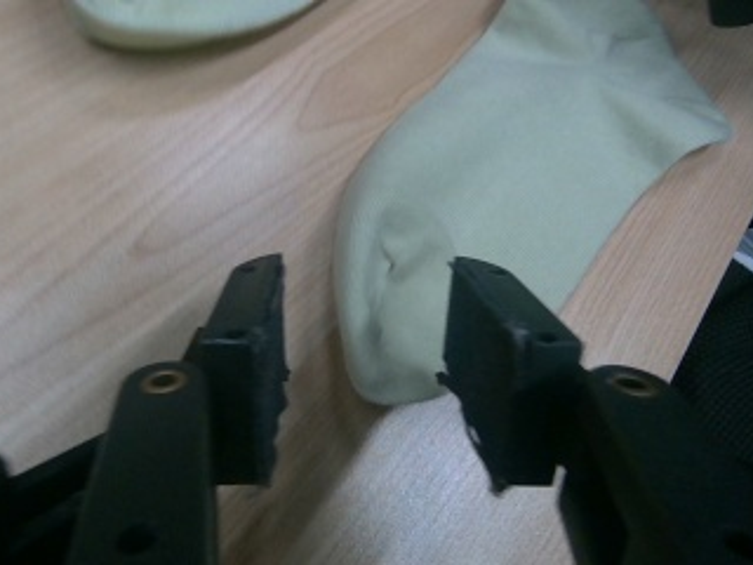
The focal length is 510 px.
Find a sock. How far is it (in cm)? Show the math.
Position in the image: (502, 180)
Edges: (411, 110), (583, 277)
Size in the image = sqrt((583 - 411)^2 + (277 - 110)^2) = 240 px
Real size: about 7.2 cm
Distance from the camera = focal length * real size / size in the image = 510 * 7.2 / 240 = 15.3 cm
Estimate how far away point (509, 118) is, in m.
0.161
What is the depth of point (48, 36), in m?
0.142
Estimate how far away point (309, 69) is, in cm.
15.9
